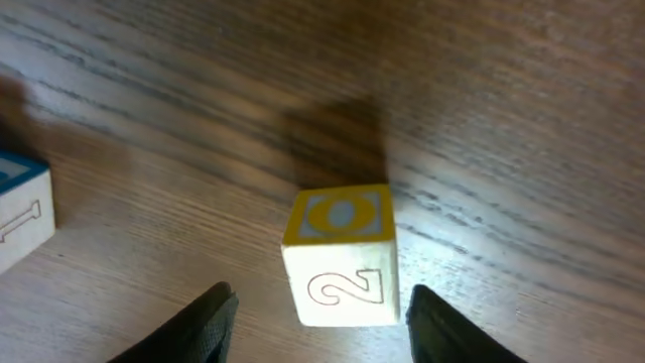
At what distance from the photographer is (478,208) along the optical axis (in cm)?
10.7

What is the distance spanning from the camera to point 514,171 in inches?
3.96

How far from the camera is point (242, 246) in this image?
0.124m

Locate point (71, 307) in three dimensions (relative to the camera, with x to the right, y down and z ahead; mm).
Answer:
(-116, 59, 151)

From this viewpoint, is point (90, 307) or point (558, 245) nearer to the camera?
point (558, 245)

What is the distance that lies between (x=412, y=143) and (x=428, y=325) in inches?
2.00

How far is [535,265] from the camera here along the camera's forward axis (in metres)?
0.115

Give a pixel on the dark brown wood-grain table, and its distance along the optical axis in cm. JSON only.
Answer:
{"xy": [504, 121], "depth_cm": 9.4}

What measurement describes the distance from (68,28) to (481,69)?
119 mm

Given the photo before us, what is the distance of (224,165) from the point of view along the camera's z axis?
11.0 centimetres

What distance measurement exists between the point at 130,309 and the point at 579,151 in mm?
184

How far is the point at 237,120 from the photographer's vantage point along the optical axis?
0.335 ft

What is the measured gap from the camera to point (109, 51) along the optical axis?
9.6cm

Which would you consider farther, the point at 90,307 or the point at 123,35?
the point at 90,307

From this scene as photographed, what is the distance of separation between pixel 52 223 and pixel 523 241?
0.577ft

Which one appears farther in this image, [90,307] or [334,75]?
[90,307]

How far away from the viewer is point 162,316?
0.147m

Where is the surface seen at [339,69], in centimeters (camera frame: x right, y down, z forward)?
(0.5, -3.1, 9.2)
